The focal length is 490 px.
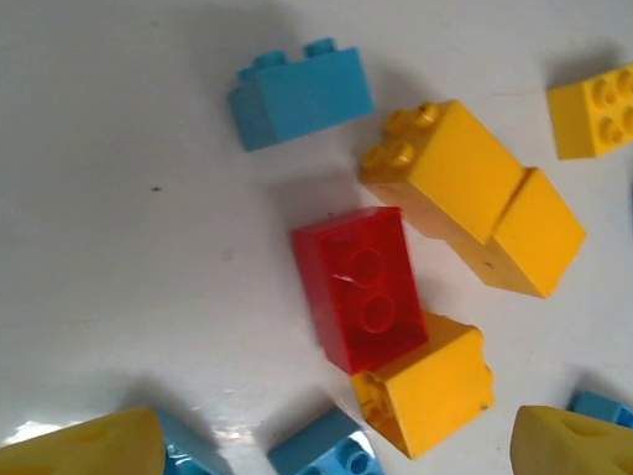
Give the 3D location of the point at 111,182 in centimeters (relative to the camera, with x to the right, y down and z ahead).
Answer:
(-6.0, -1.6, 14.3)

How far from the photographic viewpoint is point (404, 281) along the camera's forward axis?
0.16 metres

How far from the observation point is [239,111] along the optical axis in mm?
150

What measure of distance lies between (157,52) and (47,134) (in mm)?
39

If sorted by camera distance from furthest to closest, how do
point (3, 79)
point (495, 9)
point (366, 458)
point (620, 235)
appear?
point (620, 235), point (495, 9), point (366, 458), point (3, 79)

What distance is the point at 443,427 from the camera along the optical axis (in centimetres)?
16.1

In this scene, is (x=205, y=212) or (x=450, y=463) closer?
(x=205, y=212)

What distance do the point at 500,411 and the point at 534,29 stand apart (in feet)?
0.55

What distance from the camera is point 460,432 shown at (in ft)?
0.68

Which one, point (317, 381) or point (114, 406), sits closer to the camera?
point (114, 406)

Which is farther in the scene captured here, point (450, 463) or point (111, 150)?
point (450, 463)

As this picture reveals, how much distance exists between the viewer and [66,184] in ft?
0.46

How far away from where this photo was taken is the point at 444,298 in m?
0.20

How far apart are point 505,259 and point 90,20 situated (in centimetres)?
15.2

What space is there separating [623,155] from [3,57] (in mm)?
257

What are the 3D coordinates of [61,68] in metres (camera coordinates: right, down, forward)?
(-0.071, -0.047, 0.136)

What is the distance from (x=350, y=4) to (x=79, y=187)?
4.25 inches

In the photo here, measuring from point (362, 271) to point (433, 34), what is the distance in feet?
0.32

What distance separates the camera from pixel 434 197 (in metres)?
0.15

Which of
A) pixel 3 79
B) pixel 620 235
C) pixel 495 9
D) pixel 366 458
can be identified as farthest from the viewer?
pixel 620 235

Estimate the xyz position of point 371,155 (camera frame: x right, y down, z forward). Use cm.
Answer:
(1.9, -2.8, 16.9)

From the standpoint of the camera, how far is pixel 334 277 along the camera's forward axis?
15.2cm

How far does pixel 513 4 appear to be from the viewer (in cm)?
20.0
